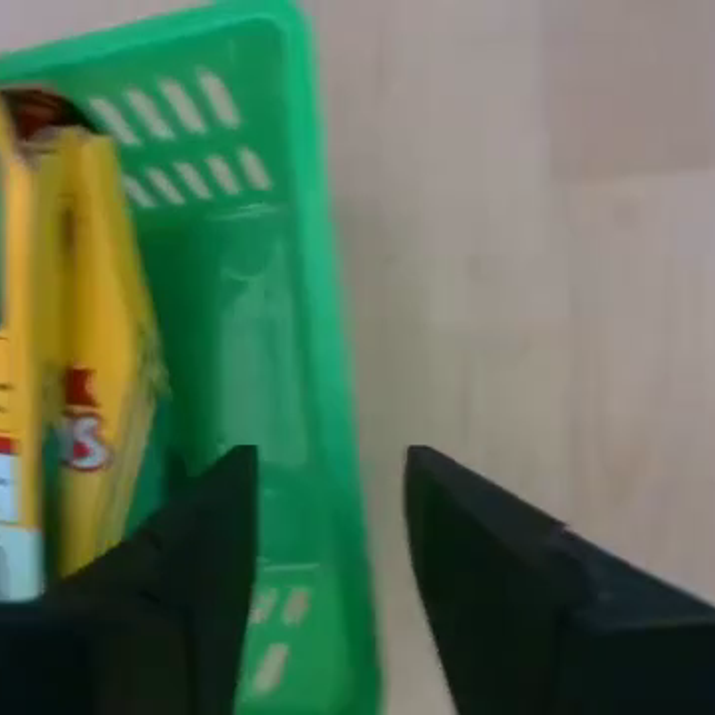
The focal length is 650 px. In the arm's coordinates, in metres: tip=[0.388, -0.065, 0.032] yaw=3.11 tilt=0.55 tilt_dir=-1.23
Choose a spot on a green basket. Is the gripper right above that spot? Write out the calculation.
Green basket: at (191, 80)
Going straight down, the gripper lands at: (329, 475)
Offset right in the image ≈ -0.020 m
Offset up in the image ≈ 0.065 m
Image right, in the arm's axes = (cos(yaw), sin(yaw)) = (cos(3.11), sin(3.11)) = (-1.000, 0.032)
Image up, in the arm's axes = (-sin(yaw), cos(yaw)) = (-0.032, -1.000)
Move = offset right * image right + offset up * image up = -0.020 * (-1.000, 0.032) + 0.065 * (-0.032, -1.000) = (0.018, -0.066) m
New position = tip + move = (0.388, -0.065) + (0.018, -0.066) = (0.406, -0.131) m
Distance to move = sqrt(0.018^2 + (-0.066)^2) = 0.068 m
Lined up (within 0.02 m)? 0.068 >= 0.02, so no
